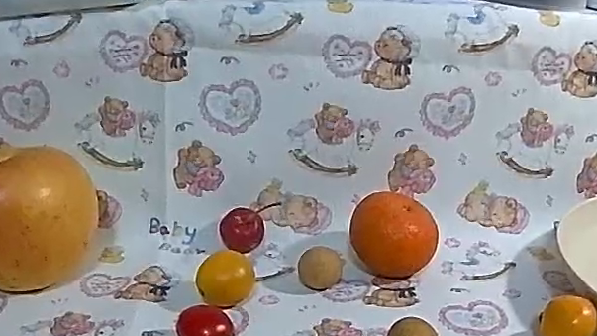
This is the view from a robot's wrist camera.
- what depth is the smaller orange at 391,227 at
Use mm. Leave out the unit.
= 317
- Quick one: is the smaller orange at 391,227 under 20 millimetres wide? Answer yes or no.
= No.
